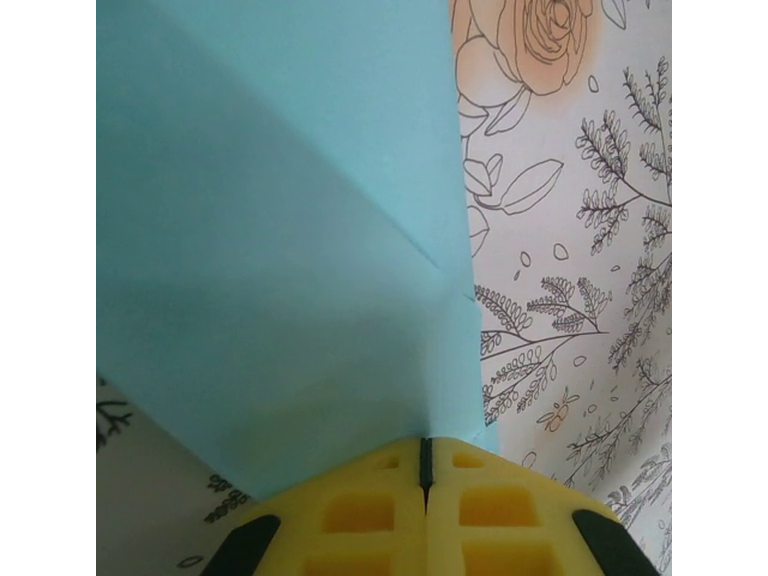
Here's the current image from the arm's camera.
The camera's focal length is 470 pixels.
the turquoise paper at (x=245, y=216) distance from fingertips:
6.0 cm
